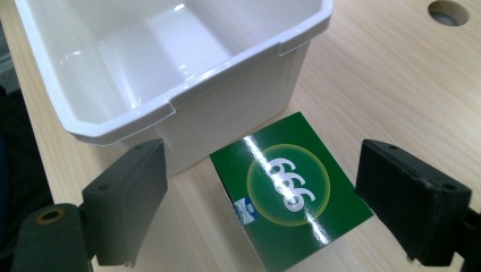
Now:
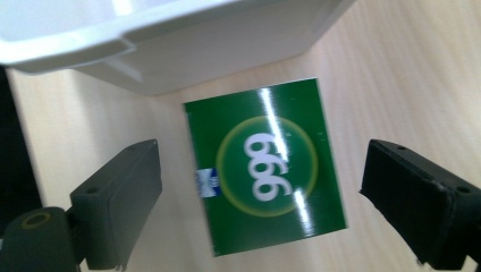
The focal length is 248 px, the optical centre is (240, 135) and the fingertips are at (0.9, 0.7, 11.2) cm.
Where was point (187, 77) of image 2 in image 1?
[204, 144]
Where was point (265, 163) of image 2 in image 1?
[286, 180]
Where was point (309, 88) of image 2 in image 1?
[299, 119]
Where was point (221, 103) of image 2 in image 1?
[237, 146]
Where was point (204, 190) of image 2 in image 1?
[244, 218]
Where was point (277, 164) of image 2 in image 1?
[296, 179]
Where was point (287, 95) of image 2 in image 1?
[285, 128]
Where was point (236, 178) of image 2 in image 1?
[267, 199]
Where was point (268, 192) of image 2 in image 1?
[297, 202]
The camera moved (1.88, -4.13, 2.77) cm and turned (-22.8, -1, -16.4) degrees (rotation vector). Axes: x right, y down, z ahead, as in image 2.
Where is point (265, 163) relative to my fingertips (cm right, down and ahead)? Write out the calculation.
In image 1: (286, 180)
Lens distortion: small
Corrected for the turn = (286, 180) rotated by (22.8, 1, 16.4) degrees = (290, 93)
Parallax in y = 93 - 163 = -70 px
Pixels from centre = 93 - 135 = -42 px
Depth = (focal length * move down - pixels from centre * move ahead) / parallax = (248 * (-4.13) - (-42) * 2.77) / (-70) = (-1024.24 - (-116.34)) / (-70) = -907.9 / (-70) = 13.0 cm
Right of the camera = (x - centre x) * depth / focal length = (265 - 240) * 13.0 / 248 = 1.3 cm
Down from the camera = (y - centre y) * depth / focal length = (163 - 135) * 13.0 / 248 = 1.5 cm
Offset = (right, down, depth) - fingertips = (1.3, 1.5, 13.0) - (0.9, 0.7, 11.2) = (0.4, 0.8, 1.8) cm
Between the fingers? maybe
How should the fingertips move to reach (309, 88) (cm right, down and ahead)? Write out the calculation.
In image 1: (299, 119)
Lens distortion: small
Corrected for the turn = (299, 119) rotated by (22.8, 1, 16.4) degrees = (327, 34)
Parallax in y = 34 - 88 = -54 px
Pixels from centre = 34 - 135 = -101 px
Depth = (focal length * move down - pixels from centre * move ahead) / parallax = (248 * (-4.13) - (-101) * 2.77) / (-54) = (-1024.24 - (-279.77)) / (-54) = -744.47 / (-54) = 13.8 cm
Right of the camera = (x - centre x) * depth / focal length = (309 - 240) * 13.8 / 248 = 3.8 cm
Down from the camera = (y - centre y) * depth / focal length = (88 - 135) * 13.8 / 248 = -2.6 cm
Offset = (right, down, depth) - fingertips = (3.8, -2.6, 13.8) - (0.9, 0.7, 11.2) = (2.9, -3.3, 2.6) cm
Between the fingers? no
